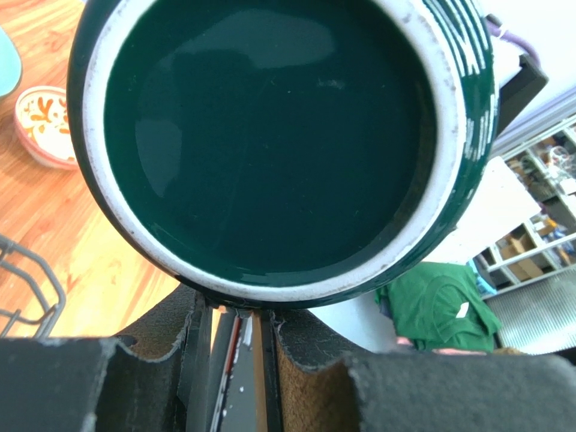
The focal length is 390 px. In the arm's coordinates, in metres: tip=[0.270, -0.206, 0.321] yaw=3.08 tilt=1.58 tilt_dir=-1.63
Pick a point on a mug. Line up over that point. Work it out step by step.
Mug: pixel (284, 120)
Going straight down, the gripper lands at: (16, 423)
Offset right in the picture ≈ -0.036 m (measured parallel to the ground, though from here the point appears right of the landing spot)
Offset up in the picture ≈ -0.010 m (measured parallel to the ground, though from here the point appears above the landing spot)
Picture right, in the arm's axes = (cos(yaw), sin(yaw)) = (cos(3.08), sin(3.08)) = (-0.998, 0.062)
Picture up, in the arm's axes = (-sin(yaw), cos(yaw)) = (-0.062, -0.998)
Move = offset right × picture right + offset up × picture up = -0.036 × (-0.998, 0.062) + (-0.010) × (-0.062, -0.998) = (0.037, 0.008) m
Goal = tip + move = (0.270, -0.206) + (0.037, 0.008) = (0.307, -0.198) m
Length of the move = √(0.037² + 0.008²) = 0.038 m
Lined up before moving (within 0.02 m)? 0.038 ≥ 0.02, so no
